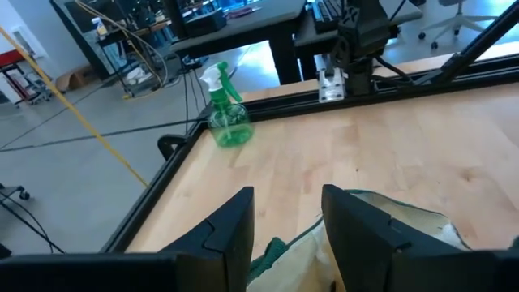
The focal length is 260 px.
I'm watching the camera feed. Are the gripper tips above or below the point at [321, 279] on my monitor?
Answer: In the image, the gripper tips are above the point at [321, 279].
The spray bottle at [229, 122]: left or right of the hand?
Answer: To grasp the spray bottle at [229, 122], the jaws have to slide left.
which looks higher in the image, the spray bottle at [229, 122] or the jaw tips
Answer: In the image, the spray bottle at [229, 122] appears higher than the jaw tips.
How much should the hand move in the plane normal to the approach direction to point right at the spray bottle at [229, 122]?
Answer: In gripper coordinates, pointing the fingers straight at the spray bottle at [229, 122] calls for a shift of 7.6 centimetres left and 7.5 centimetres down.
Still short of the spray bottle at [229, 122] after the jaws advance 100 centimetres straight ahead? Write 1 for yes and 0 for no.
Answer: 0
